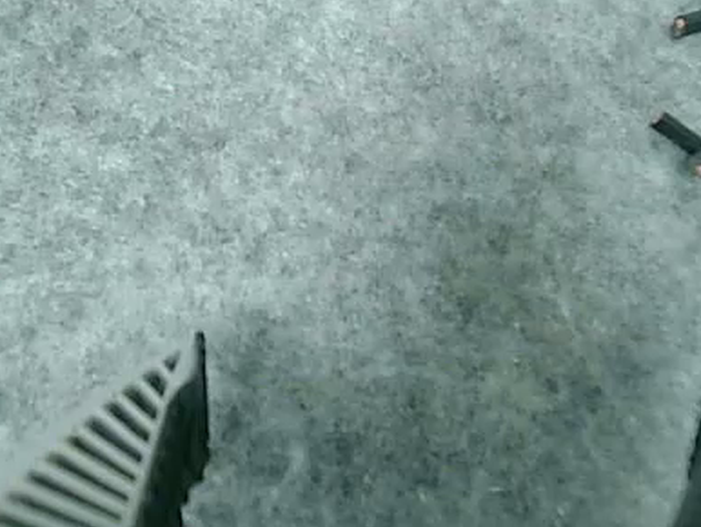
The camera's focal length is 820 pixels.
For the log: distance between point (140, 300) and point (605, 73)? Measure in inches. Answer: The distance separating point (140, 300) and point (605, 73) is roughly 4.4 in.
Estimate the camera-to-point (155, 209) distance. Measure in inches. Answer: Relative to the camera, point (155, 209) sits at a depth of 6.2 in.
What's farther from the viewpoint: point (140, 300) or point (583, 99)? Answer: Given point (140, 300) and point (583, 99), the farther one from the lens is point (583, 99).
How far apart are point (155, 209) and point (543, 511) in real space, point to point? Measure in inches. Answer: The distance from point (155, 209) to point (543, 511) is 3.8 in.
